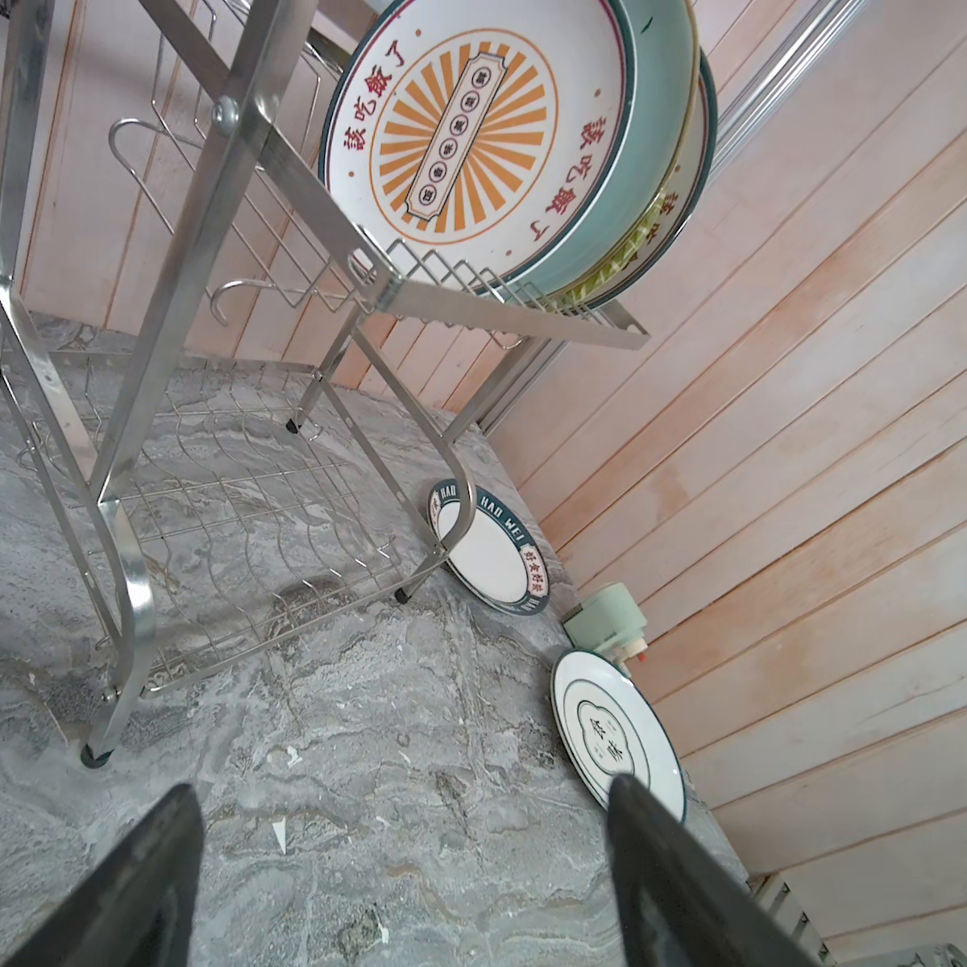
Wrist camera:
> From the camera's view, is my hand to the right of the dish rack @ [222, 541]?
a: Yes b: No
a
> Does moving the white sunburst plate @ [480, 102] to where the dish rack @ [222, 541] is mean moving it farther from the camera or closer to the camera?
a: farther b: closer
a
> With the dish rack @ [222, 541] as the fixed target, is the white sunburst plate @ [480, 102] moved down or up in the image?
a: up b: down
b
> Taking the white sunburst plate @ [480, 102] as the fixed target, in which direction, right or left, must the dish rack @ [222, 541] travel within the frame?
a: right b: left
a
